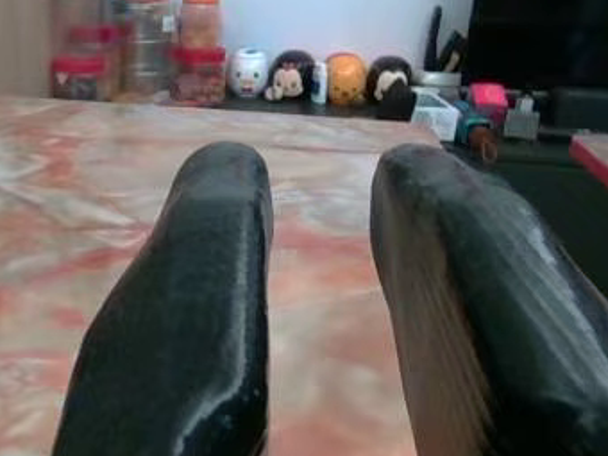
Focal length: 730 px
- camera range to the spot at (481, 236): 72 millimeters
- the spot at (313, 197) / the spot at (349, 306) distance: 190 millimeters
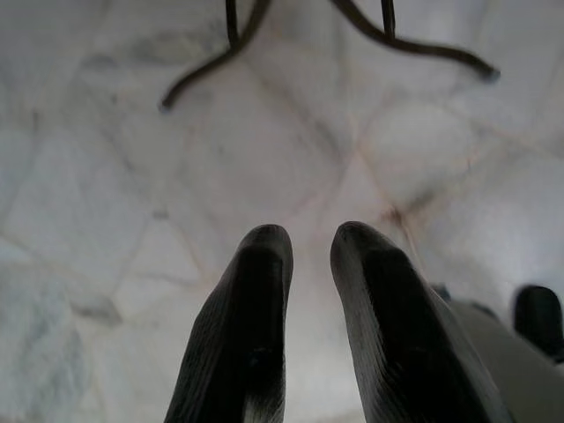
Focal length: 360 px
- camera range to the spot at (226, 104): 800 millimeters
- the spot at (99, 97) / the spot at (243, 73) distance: 350 millimeters
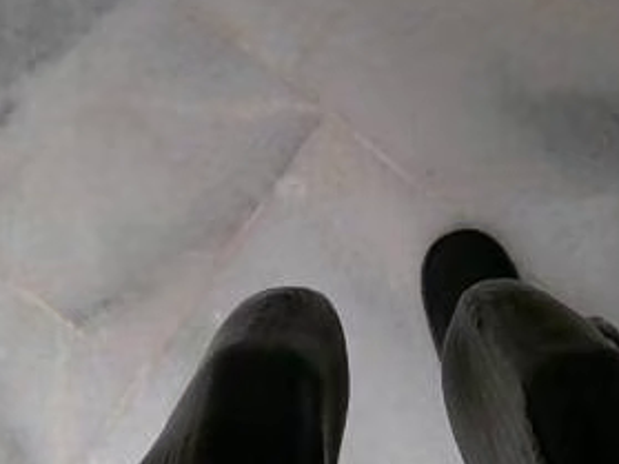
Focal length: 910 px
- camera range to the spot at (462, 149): 656 millimeters
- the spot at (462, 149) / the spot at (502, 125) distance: 33 millimeters
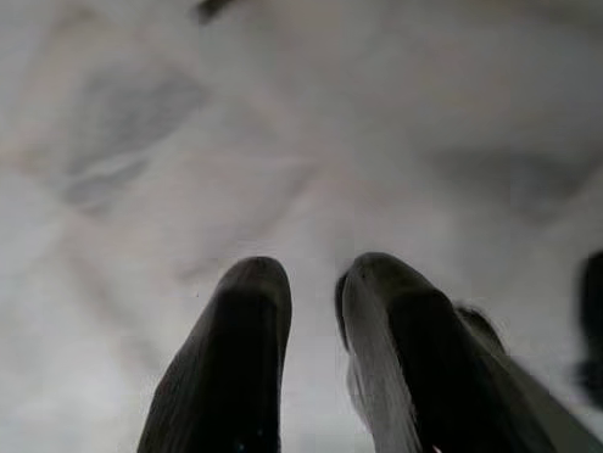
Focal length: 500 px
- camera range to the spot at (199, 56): 731 millimeters
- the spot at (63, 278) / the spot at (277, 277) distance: 734 millimeters
